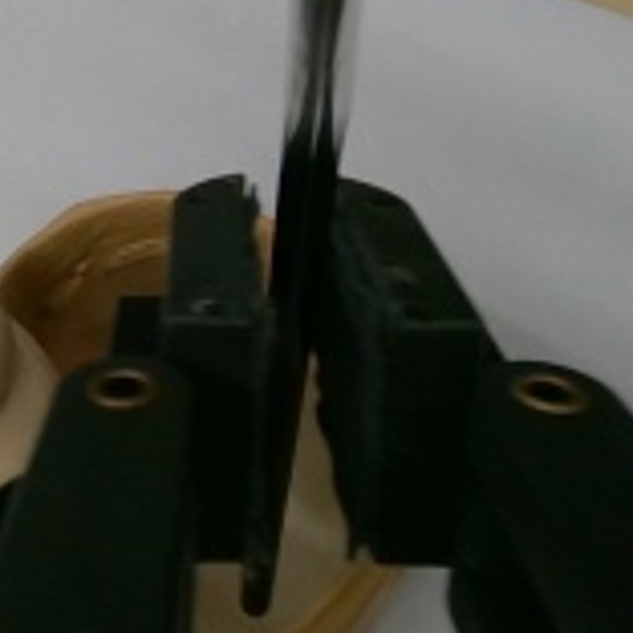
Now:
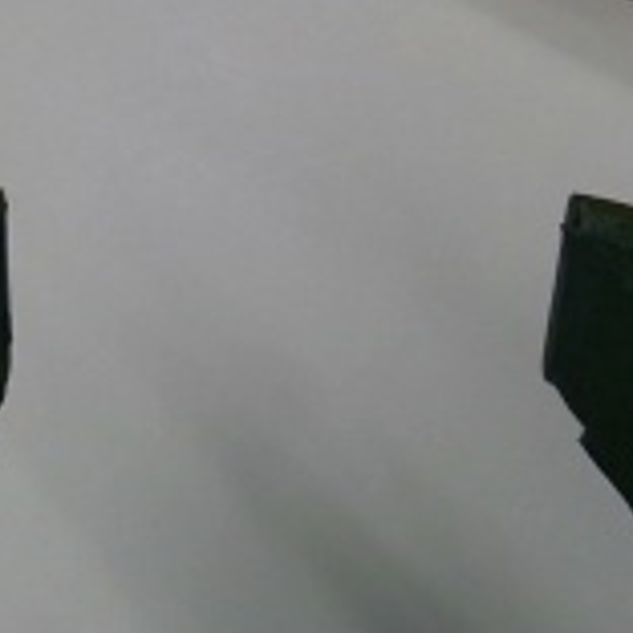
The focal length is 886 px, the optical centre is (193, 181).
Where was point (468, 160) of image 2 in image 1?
out of view
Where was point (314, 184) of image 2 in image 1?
out of view
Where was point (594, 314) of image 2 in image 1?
on the gripper
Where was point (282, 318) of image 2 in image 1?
out of view
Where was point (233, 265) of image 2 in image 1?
out of view
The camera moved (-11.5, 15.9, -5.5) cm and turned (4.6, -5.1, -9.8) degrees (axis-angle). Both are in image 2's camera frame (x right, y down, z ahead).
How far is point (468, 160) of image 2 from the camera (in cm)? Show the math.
Same point in image 1: out of view, so can't triangulate
Depth by eye: about 20.3 cm
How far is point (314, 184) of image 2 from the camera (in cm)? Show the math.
Same point in image 1: out of view, so can't triangulate
Depth by eye: about 20.7 cm
